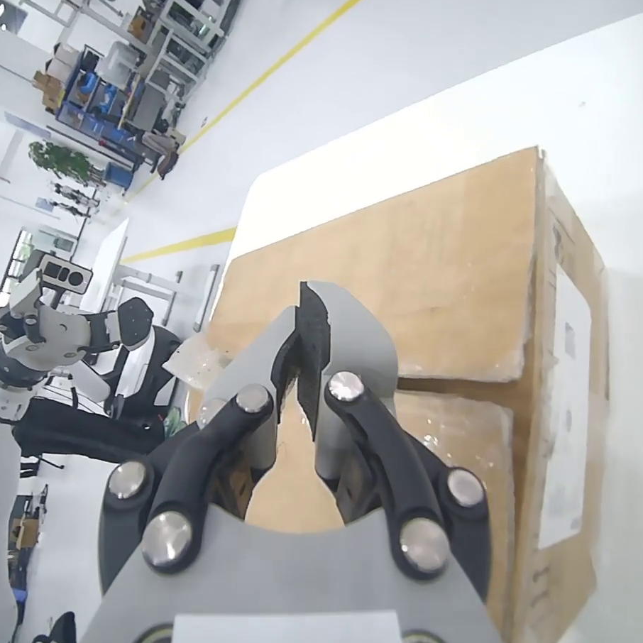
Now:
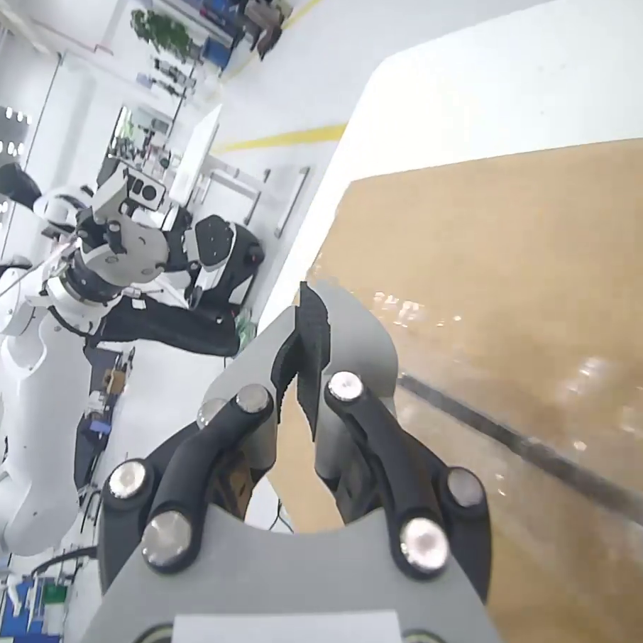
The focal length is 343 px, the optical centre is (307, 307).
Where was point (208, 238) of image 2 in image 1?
[130, 320]
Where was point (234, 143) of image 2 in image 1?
[143, 251]
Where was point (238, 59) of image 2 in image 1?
[140, 180]
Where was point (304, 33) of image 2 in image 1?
[199, 154]
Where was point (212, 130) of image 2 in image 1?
[121, 241]
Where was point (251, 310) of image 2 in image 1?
[180, 409]
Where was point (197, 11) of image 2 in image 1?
[96, 141]
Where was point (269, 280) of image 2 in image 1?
[195, 375]
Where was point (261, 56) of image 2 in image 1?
[161, 176]
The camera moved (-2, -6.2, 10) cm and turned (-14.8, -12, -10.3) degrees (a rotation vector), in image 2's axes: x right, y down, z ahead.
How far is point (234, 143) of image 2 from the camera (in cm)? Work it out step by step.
In image 1: (143, 251)
Lens distortion: small
Without the rotation = (143, 251) rotated by (14.8, 12, 10.3) degrees = (235, 138)
Disparity in y = 138 − 143 = -5 px, too small to triangulate
Estimated depth ≈ 379.0 cm
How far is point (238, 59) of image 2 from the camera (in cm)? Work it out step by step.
In image 1: (140, 180)
Lens distortion: too large to triangulate
Estimated depth ≈ 490.4 cm
